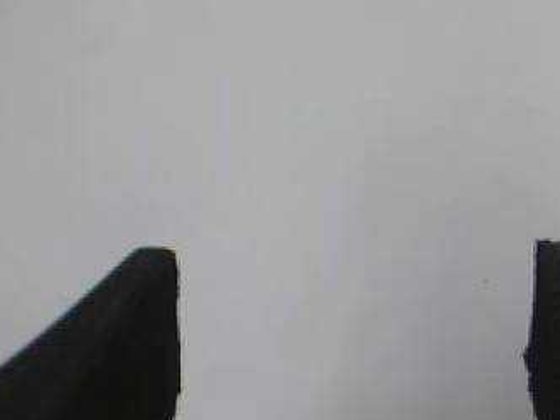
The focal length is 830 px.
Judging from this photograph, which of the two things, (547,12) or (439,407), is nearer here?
(439,407)

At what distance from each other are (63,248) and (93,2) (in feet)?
0.521

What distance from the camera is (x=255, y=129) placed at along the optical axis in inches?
16.98

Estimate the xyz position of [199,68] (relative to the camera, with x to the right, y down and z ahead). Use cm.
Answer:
(-4.4, -7.8, 45.4)

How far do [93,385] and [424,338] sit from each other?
0.297 metres

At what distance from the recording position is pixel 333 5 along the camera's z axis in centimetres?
47.0

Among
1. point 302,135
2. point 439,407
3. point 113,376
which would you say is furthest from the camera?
point 302,135

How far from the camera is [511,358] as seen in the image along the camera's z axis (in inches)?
14.30

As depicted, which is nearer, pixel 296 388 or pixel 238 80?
pixel 296 388

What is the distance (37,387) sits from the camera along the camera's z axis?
0.284 ft

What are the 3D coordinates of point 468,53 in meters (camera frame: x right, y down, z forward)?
(0.104, -0.087, 0.447)

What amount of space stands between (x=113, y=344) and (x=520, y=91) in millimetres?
376

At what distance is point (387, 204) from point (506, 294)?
0.071 m

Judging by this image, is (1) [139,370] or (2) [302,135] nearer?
(1) [139,370]

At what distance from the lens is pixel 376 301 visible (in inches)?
15.01

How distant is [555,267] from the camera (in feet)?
0.344

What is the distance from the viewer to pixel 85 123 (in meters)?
0.441

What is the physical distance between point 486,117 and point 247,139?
12.6 cm

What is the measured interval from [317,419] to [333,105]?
162mm

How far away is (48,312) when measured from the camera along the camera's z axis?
0.390 metres

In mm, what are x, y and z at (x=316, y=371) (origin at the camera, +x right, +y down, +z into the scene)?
(16, 70, 368)

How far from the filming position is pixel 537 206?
398 millimetres

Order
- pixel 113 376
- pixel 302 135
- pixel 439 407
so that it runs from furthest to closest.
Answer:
1. pixel 302 135
2. pixel 439 407
3. pixel 113 376
